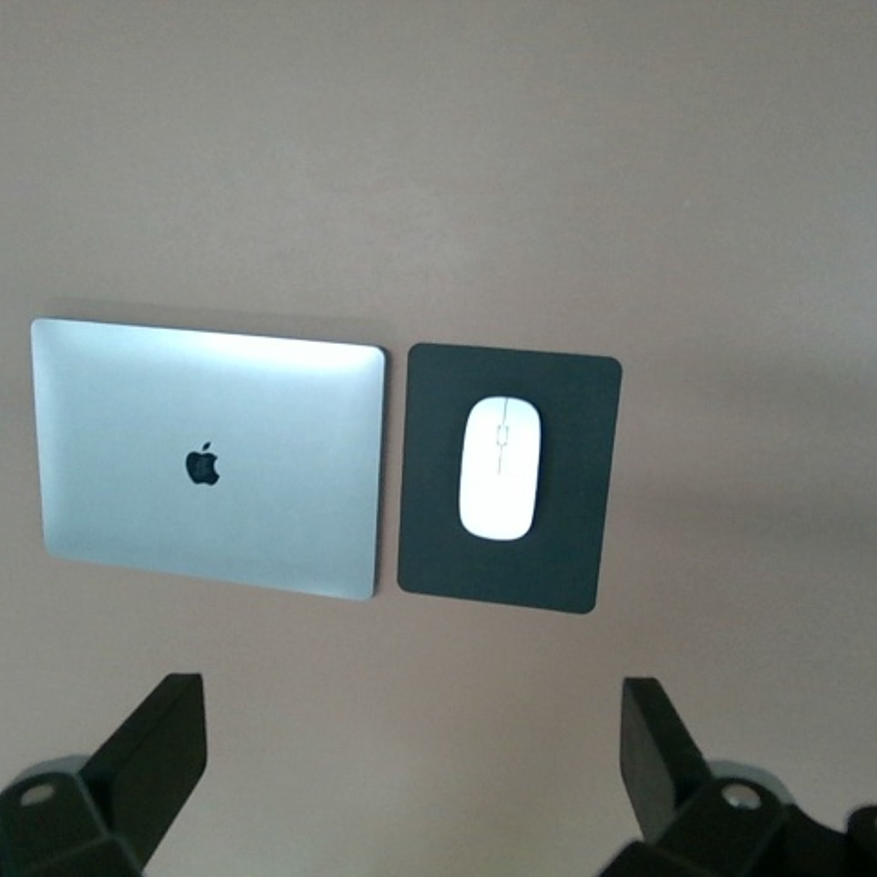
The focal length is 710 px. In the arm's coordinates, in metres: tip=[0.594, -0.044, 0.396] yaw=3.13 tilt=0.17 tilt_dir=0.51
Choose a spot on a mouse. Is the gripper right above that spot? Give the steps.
Mouse: pixel (501, 468)
Where the gripper would land: (517, 440)
Gap right in the picture: about -0.013 m
Gap up in the picture: about -0.022 m
Picture right, in the arm's axes = (cos(yaw), sin(yaw)) = (cos(3.13), sin(3.13)) = (-1.000, 0.012)
Picture up, in the arm's axes = (-sin(yaw), cos(yaw)) = (-0.012, -1.000)
Move = gap right * picture right + gap up * picture up = -0.013 * (-1.000, 0.012) + (-0.022) * (-0.012, -1.000) = (0.013, 0.022) m
Goal = tip + move = (0.594, -0.044) + (0.013, 0.022) = (0.607, -0.022) m
Length of the move = sqrt(0.013^2 + 0.022^2) = 0.026 m
Lined up (within 0.02 m)? 0.026 >= 0.02, so no
